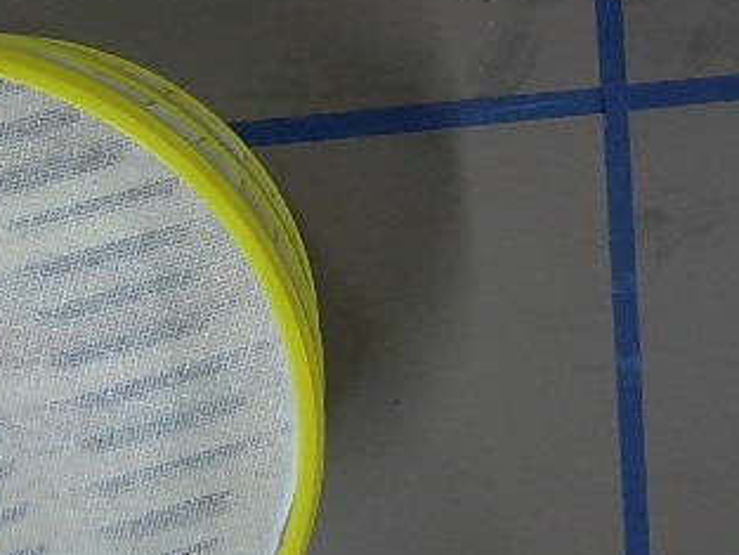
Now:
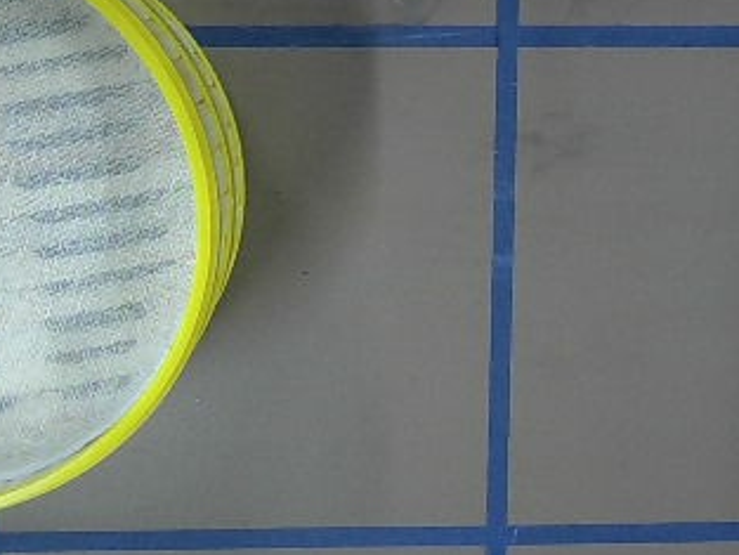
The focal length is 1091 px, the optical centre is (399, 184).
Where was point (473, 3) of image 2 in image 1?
[572, 63]
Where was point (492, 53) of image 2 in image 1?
[598, 120]
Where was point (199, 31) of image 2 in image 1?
[245, 130]
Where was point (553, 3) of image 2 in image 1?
[666, 54]
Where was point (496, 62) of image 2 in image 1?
[604, 131]
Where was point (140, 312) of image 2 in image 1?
[224, 506]
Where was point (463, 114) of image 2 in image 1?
[570, 197]
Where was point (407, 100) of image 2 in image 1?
[501, 187]
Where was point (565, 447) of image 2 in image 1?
out of view
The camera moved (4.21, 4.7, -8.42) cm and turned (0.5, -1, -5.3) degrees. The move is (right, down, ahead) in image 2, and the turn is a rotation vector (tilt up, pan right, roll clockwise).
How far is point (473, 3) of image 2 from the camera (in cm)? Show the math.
Match in image 1: (572, 63)
Lens distortion: small
Corrected for the turn = (572, 63) rotated by (-0.5, 1, 5.3) degrees = (601, 90)
Parallax in x = 601 - 473 = 128 px
Pixels from centre = 601 - 399 = 202 px
Depth = (focal length × move right - pixels from centre × move ahead) / parallax = (1091 × 4.21 - 202 × (-8.42)) / 128 = (4593.11 - (-1700.84)) / 128 = 6293.95 / 128 = 49.2 cm
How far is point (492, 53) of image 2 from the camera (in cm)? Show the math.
Match in image 1: (598, 120)
Lens distortion: small
Corrected for the turn = (598, 120) rotated by (-0.5, 1, 5.3) degrees = (622, 149)
Parallax in x = 622 - 492 = 130 px
Pixels from centre = 622 - 399 = 223 px
Depth = (focal length × move right - pixels from centre × move ahead) / parallax = (1091 × 4.21 - 223 × (-8.42)) / 130 = (4593.11 - (-1877.66)) / 130 = 6470.77 / 130 = 49.8 cm
